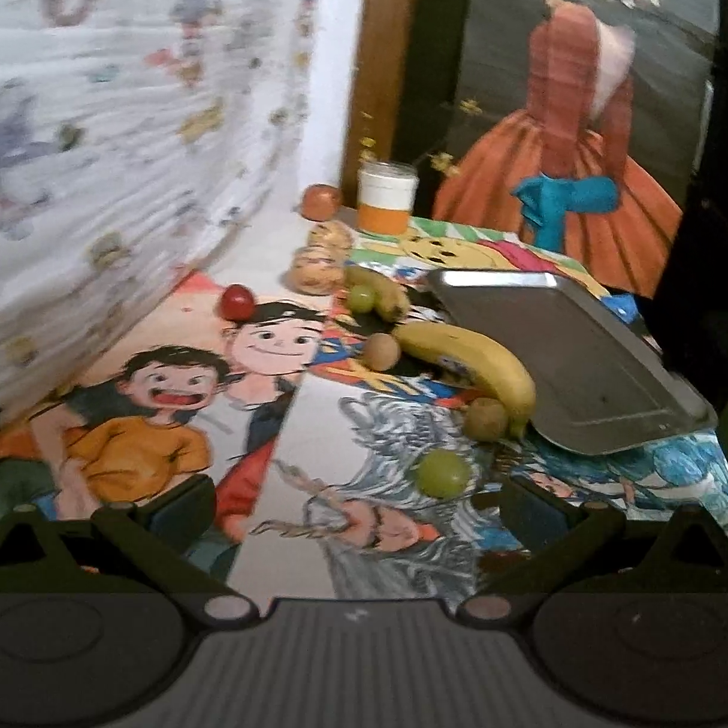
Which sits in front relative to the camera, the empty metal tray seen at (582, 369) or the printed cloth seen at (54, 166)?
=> The printed cloth
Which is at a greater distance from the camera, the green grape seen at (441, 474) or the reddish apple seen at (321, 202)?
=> The reddish apple
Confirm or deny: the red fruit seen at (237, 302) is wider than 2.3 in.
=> No
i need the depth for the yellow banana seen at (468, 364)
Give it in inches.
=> 11.5 in
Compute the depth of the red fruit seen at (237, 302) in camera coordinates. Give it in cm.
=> 35.1 cm
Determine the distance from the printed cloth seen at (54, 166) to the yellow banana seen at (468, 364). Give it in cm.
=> 27.3 cm
